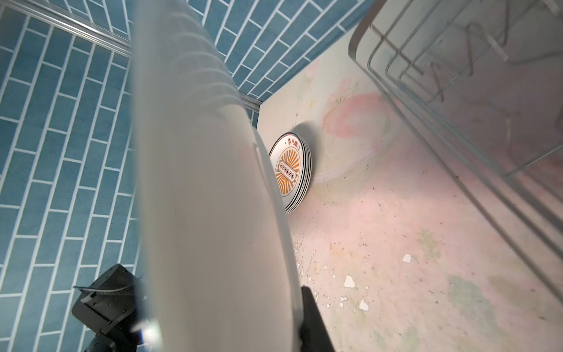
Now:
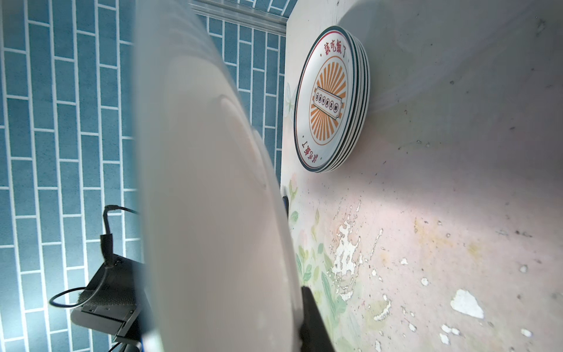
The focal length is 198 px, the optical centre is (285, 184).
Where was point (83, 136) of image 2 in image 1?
[64, 162]
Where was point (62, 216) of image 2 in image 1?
[15, 237]
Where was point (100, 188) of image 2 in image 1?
[68, 212]
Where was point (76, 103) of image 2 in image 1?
[67, 132]
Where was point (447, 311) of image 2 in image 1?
[342, 289]
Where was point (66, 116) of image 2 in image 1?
[53, 142]
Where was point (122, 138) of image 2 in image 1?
[104, 168]
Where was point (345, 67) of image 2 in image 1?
[299, 155]
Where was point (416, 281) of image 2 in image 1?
[330, 277]
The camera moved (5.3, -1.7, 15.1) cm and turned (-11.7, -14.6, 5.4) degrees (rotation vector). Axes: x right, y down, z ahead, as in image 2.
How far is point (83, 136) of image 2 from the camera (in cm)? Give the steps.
Match in image 1: (64, 162)
Lens distortion: small
Corrected for the turn = (64, 162) rotated by (11.7, 14.6, -5.4) degrees = (147, 144)
Disparity in x = 147 − 83 = 64 px
Pixels from centre = 147 − 285 = -138 px
Depth = (focal length × move right − pixels from centre × move ahead) ÷ disparity = (198 × 5.3 − (-138) × 15.1) ÷ 64 = (1049.4 − (-2083.8)) ÷ 64 = 3133.2 ÷ 64 = 49.0 cm
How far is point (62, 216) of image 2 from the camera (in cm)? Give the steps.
Match in image 1: (15, 237)
Lens distortion: small
Corrected for the turn = (15, 237) rotated by (11.7, 14.6, -5.4) degrees = (132, 204)
Disparity in x = 132 − 62 = 70 px
Pixels from centre = 132 − 285 = -153 px
Depth = (focal length × move right − pixels from centre × move ahead) ÷ disparity = (198 × 5.3 − (-153) × 15.1) ÷ 70 = (1049.4 − (-2310.3)) ÷ 70 = 3359.7 ÷ 70 = 48.0 cm
